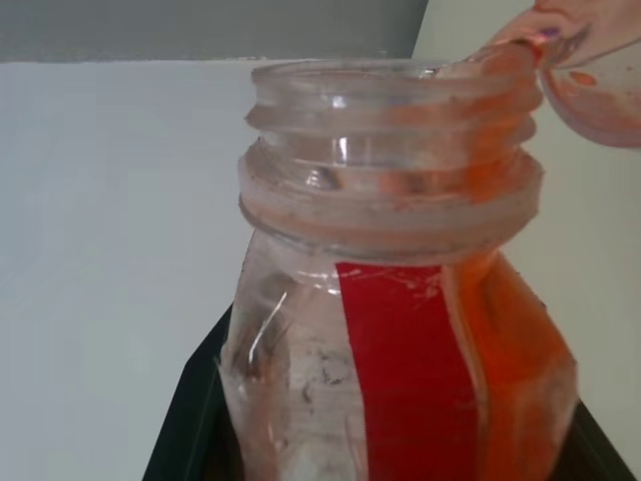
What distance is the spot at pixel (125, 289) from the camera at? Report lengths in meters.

0.497 m

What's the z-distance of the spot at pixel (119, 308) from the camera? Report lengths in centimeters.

48.5 cm

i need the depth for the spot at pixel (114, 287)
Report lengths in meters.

0.496 m

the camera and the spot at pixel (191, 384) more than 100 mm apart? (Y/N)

N

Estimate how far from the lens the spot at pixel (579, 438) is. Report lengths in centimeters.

6.8 cm

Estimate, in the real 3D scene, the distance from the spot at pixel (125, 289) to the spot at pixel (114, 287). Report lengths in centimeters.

1.4 cm

